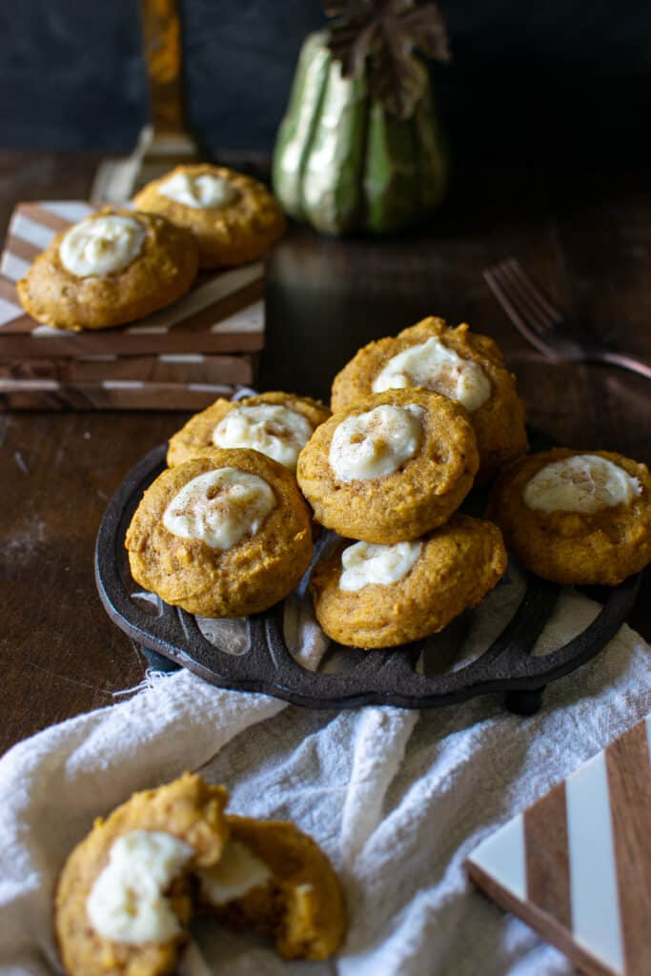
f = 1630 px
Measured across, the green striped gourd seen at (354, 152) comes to 9.6 cm.
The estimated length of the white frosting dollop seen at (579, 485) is 4.3 cm.
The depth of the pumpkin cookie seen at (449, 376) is 62.2 cm.
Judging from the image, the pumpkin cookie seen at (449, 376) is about 6.7 cm long.
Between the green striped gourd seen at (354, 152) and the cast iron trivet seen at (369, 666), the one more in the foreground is the cast iron trivet.
